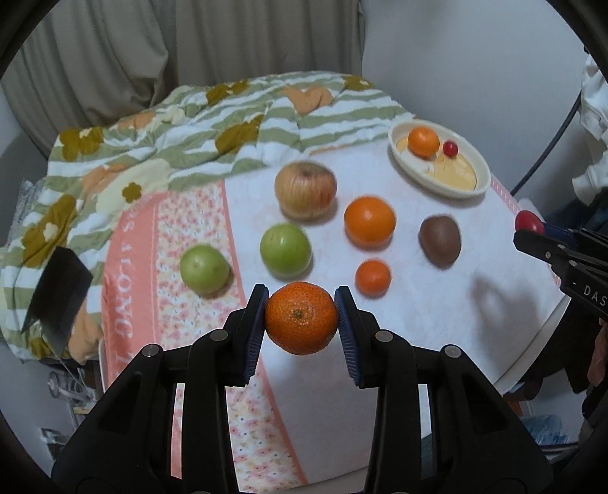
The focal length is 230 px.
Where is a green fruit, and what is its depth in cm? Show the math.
Pixel: (285, 251)
Endpoints: (273, 226), (298, 275)
Size in pixels = sqrt((298 - 273)**2 + (275 - 226)**2) = 55 px
Physical size ~ 5.4 cm
Depth = focal length * physical size / size in pixels = 230 * 5.4 / 55 = 22.6 cm
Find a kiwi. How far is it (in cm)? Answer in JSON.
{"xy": [440, 241], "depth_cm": 23.4}
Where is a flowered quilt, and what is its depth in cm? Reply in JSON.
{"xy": [201, 136], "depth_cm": 70.2}
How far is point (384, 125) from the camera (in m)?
0.748
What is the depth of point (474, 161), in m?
0.343
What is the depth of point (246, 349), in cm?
7.1
